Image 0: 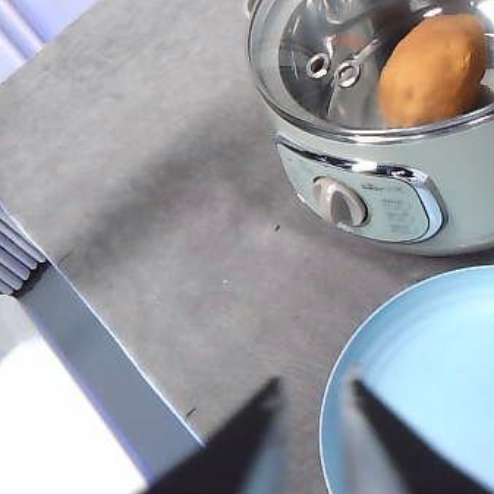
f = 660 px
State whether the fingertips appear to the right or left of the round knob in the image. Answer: Left.
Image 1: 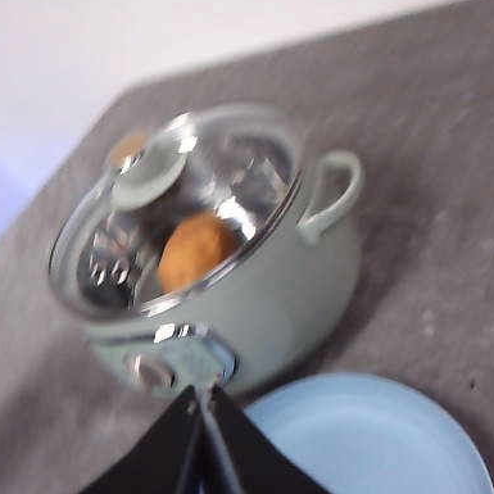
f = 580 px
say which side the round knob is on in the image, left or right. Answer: Left.
